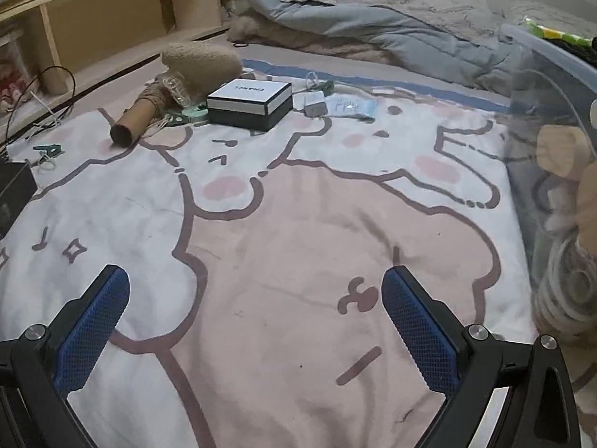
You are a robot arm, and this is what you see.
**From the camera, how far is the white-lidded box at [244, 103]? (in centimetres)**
Maybe 44.3 cm.

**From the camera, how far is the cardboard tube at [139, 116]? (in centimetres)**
Maybe 43.9 cm.

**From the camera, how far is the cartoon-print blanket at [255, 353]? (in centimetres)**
Maybe 17.5 cm.

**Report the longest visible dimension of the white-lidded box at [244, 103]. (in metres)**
About 0.142 m, I think.

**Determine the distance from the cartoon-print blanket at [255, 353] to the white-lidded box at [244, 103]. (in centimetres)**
Close to 35.5 cm.

